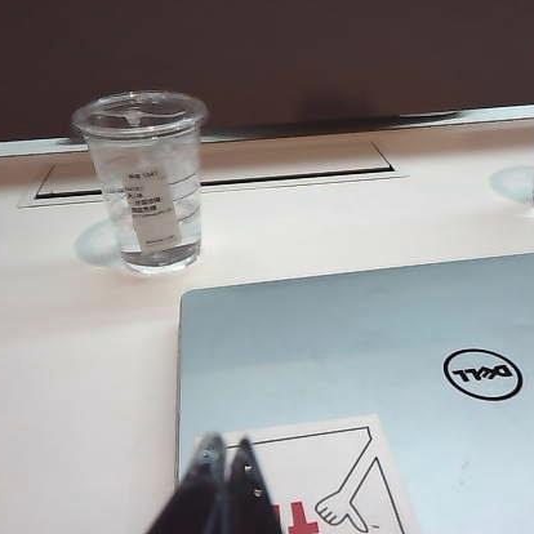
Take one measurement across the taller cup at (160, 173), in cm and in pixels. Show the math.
Physical size: about 14.0 cm
Endpoints: (130, 91), (193, 260)
Size in the image = sqrt((193 - 130)^2 + (260 - 91)^2) = 180 px
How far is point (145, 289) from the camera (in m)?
0.437
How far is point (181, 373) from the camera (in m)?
0.327
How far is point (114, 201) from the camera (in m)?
0.431
